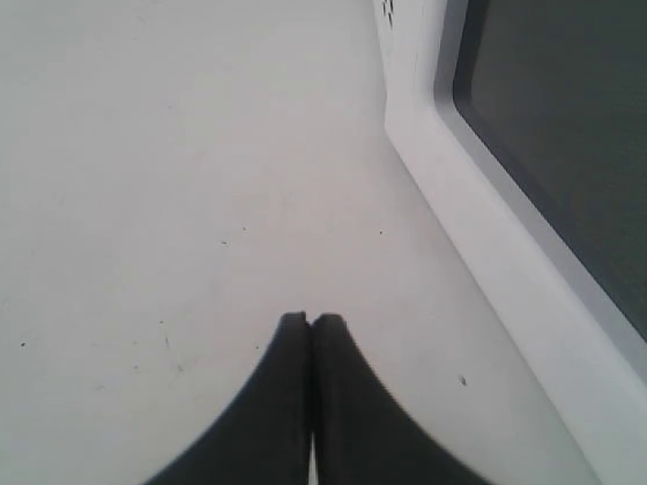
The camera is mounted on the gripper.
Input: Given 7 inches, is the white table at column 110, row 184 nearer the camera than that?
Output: no
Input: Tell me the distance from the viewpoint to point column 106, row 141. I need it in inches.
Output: 15.5 inches
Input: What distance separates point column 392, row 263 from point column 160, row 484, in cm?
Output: 26.2 centimetres
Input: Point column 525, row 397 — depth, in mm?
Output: 264 millimetres
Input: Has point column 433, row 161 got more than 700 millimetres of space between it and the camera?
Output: no
